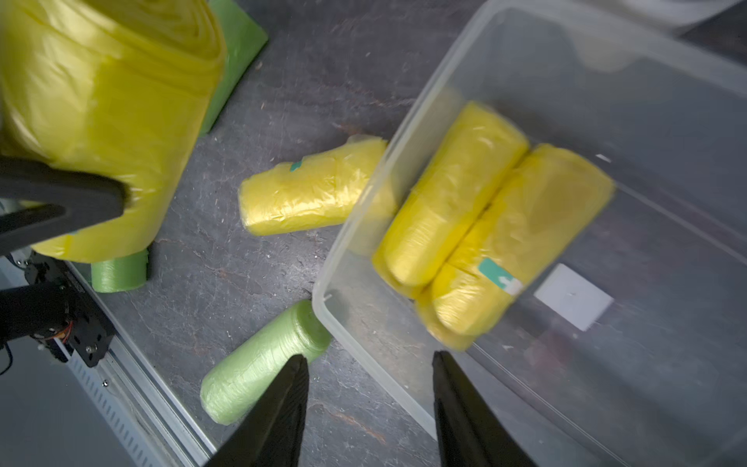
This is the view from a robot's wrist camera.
The estimated depth of the green roll located at x=118, y=274 from the camera is 12 inches.
Measured point to point, the yellow roll located at x=483, y=146 and the green roll located at x=118, y=274 are 16 inches apart.
From the look of it, the yellow roll located at x=483, y=146 is 7 inches from the camera.
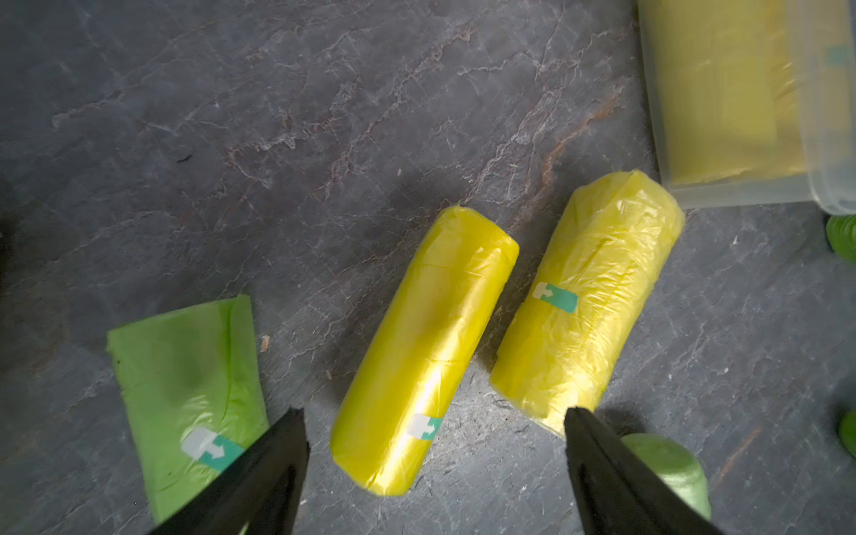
The estimated depth of the teal sticker located at x=551, y=294 from the camera is 7 inches.
Measured point to point, the yellow roll located at x=420, y=351 and the teal sticker located at x=551, y=294 are 3 inches apart.
From the look of it, the yellow roll located at x=420, y=351 is 6 inches from the camera.
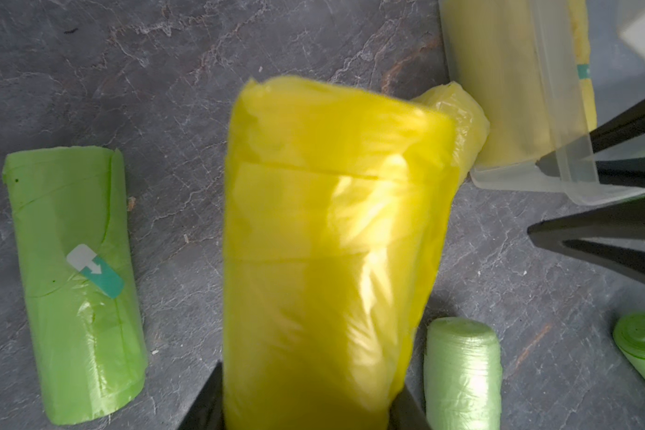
The estimated depth of the teal sticker located at x=81, y=258 from the camera is 6 inches.
From the look of it, the green roll located at x=66, y=184 is 6 inches from the camera.
